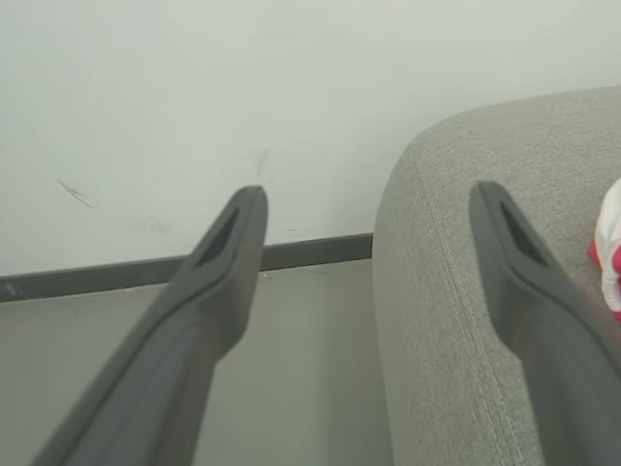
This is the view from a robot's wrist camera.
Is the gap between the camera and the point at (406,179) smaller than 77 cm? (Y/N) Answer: Y.
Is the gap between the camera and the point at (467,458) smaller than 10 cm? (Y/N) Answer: N.
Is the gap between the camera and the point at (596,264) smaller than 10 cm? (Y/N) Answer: N.
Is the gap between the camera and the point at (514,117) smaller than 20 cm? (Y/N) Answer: N.
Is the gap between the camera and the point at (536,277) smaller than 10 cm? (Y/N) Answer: Y.
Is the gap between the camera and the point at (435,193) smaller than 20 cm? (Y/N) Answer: N.
